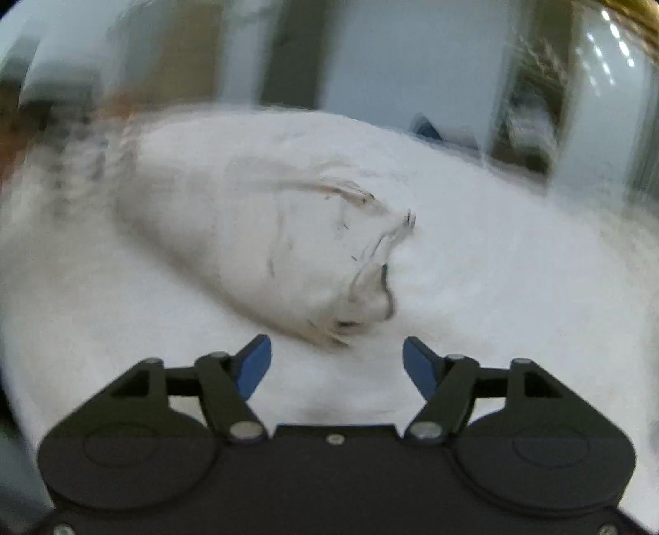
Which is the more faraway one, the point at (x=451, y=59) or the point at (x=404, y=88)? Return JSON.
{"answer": "point at (x=404, y=88)"}
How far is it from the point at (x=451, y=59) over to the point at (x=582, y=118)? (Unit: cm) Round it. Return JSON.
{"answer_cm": 111}
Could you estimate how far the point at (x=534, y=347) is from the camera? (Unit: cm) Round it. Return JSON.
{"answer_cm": 24}
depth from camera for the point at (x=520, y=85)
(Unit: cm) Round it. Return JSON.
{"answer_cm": 156}
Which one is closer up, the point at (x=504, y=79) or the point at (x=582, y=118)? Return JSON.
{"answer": "point at (x=582, y=118)"}
